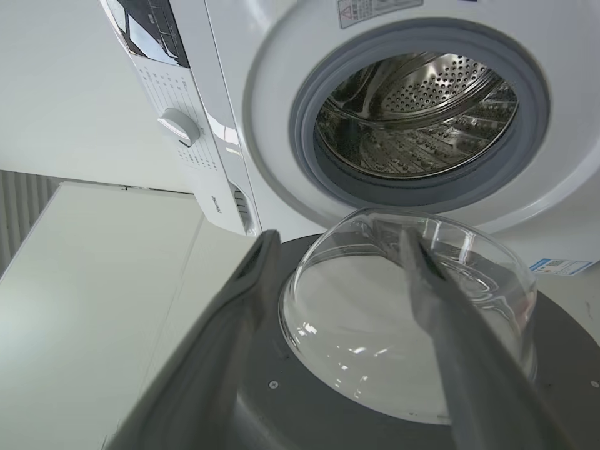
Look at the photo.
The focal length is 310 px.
Between the spot at pixel (29, 370) and the spot at pixel (543, 100), how far is it? (in inches) No need to be exact. Don't use digits. sixty-two inches
Distance of the spot at pixel (29, 370) from the lens? (in inches) No need to be exact. Don't use digits. forty-four inches
Find the distance between the spot at pixel (115, 269) and the camera. (in inches) No need to be exact. Don't use digits. fifty inches
I want to know how far the spot at pixel (561, 134) is from the camera. (in inches) No need to be exact. Don't use digits. fourteen inches
Who's closer to the camera, the spot at pixel (110, 362) or the spot at pixel (512, 55)? the spot at pixel (512, 55)
Can you tell how far the spot at pixel (543, 100) is from the camera? (in inches) No need to be exact. Don't use digits. thirteen inches
